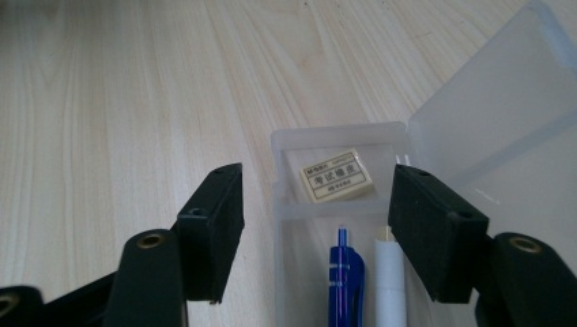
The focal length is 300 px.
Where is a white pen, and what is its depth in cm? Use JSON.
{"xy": [389, 279], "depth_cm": 13.0}
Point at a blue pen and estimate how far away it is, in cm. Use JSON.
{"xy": [344, 279], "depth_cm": 13.2}
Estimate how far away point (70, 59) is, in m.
0.217
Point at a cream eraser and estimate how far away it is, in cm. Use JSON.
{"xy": [339, 176], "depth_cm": 15.1}
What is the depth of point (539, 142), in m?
0.090
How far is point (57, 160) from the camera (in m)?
0.180
